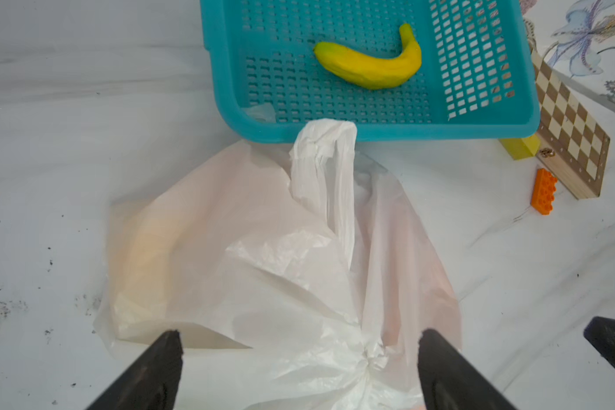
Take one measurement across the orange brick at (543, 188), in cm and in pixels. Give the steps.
True span: about 6.7 cm
Endpoints: (540, 213), (547, 170)
Span in pixels = sqrt((547 - 540)^2 + (213 - 170)^2) = 44 px
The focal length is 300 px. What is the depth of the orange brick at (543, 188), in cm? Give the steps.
Distance = focal length * true span / span in pixels = 300 * 6.7 / 44 = 45.7 cm
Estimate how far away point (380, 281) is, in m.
0.212
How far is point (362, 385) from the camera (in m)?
0.179
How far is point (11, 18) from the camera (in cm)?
24.8
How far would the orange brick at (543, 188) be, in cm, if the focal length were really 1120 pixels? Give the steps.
Distance = focal length * true span / span in pixels = 1120 * 6.7 / 44 = 170.5 cm
